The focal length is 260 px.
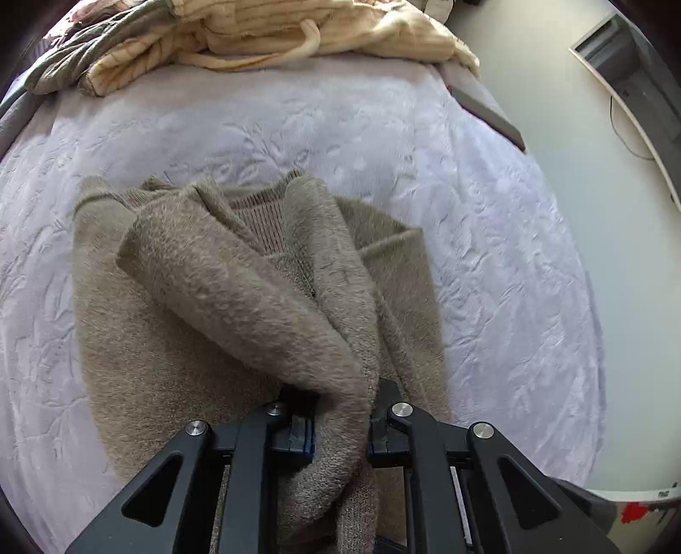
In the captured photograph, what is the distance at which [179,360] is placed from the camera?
0.10m

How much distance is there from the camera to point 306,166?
0.18m

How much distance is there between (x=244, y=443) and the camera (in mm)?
60

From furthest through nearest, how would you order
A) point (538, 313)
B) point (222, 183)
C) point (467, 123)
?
point (467, 123) > point (538, 313) > point (222, 183)

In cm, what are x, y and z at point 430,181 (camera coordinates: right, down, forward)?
(8.0, -10.0, 21.5)

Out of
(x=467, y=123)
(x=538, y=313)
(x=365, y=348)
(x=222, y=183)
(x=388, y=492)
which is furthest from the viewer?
(x=467, y=123)

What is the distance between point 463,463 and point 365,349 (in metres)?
0.05

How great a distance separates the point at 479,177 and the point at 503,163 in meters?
0.08

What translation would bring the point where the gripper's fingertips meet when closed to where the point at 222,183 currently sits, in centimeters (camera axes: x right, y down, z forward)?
(-8.3, -10.9, 2.9)

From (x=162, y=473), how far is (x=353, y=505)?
6.2 centimetres

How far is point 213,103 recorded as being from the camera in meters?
0.17

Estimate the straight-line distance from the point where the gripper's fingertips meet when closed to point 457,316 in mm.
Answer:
107

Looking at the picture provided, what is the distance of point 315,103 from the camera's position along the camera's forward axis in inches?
8.17

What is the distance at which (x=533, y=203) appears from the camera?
25.9 cm

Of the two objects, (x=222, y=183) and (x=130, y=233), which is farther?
(x=222, y=183)

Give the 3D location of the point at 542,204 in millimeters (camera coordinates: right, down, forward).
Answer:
(274, -118, 268)

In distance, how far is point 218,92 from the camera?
181 millimetres

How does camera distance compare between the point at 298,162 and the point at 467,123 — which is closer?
the point at 298,162

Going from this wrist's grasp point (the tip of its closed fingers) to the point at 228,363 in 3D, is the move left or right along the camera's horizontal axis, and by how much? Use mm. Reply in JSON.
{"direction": "left", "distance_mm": 49}

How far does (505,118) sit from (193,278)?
528 millimetres

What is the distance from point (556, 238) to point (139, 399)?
16.76 inches

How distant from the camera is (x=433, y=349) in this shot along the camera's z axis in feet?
0.47

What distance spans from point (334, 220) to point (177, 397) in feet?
0.37

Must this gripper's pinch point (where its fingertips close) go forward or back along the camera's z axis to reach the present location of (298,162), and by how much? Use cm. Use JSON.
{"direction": "forward", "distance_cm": 5.2}

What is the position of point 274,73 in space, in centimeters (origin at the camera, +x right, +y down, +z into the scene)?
(-7.5, -23.9, 20.8)

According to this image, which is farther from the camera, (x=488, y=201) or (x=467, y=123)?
(x=467, y=123)

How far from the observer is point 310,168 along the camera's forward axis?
184 millimetres
